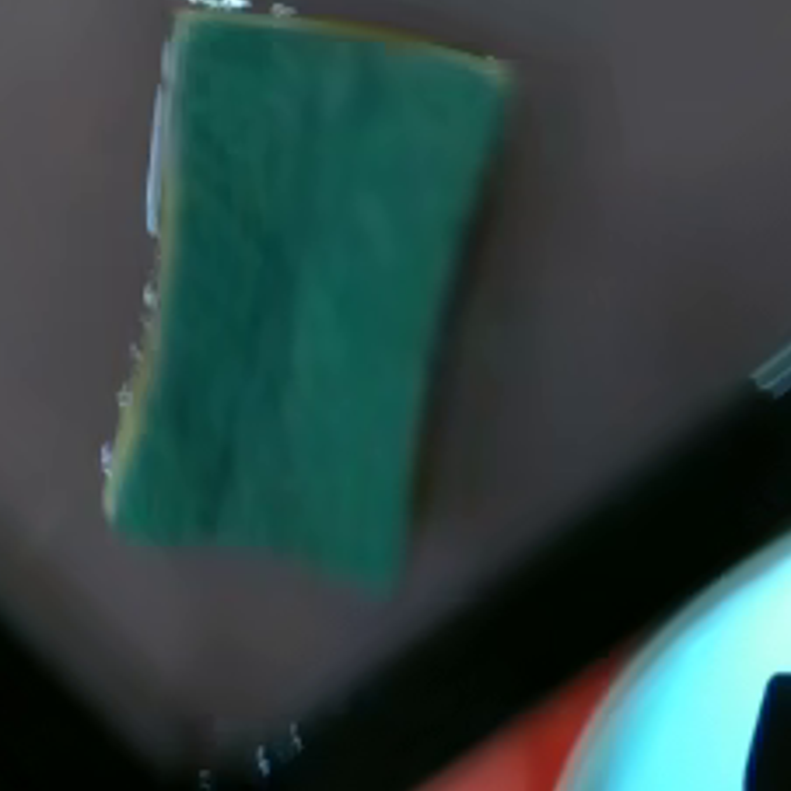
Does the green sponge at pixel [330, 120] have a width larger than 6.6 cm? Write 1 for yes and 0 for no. 0
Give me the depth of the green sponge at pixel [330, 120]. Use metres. 0.181 m
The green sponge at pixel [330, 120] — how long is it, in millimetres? 91 mm
